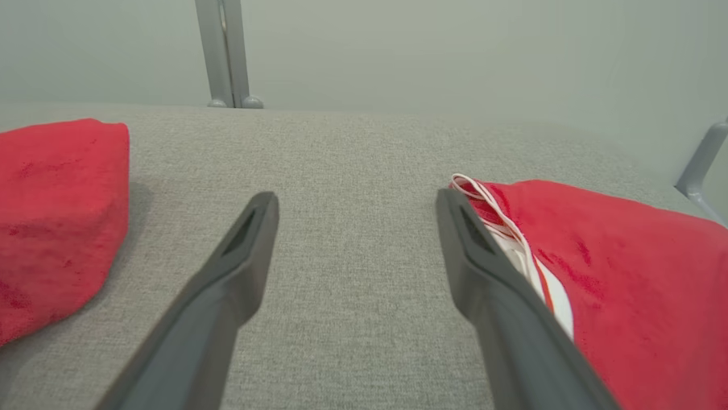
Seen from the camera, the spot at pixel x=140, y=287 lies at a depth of 21.6 cm.
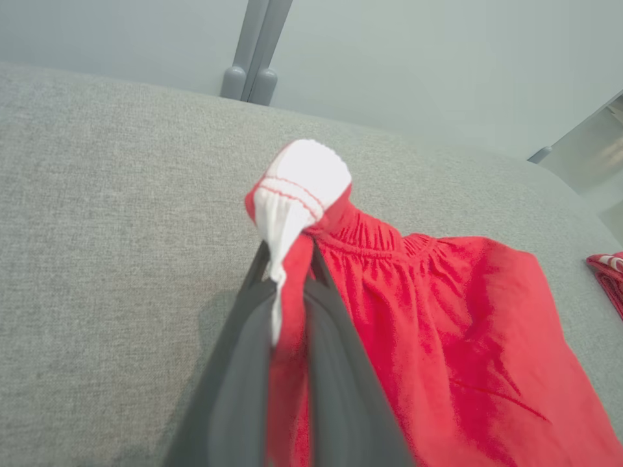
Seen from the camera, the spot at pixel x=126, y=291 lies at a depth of 15.0 cm.
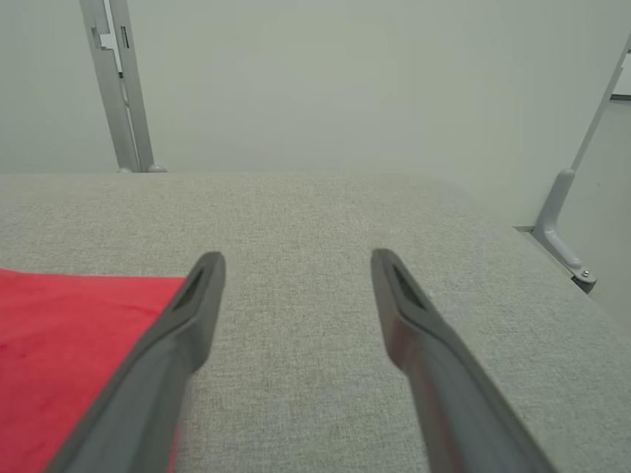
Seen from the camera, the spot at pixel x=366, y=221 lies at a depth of 36.9 cm.
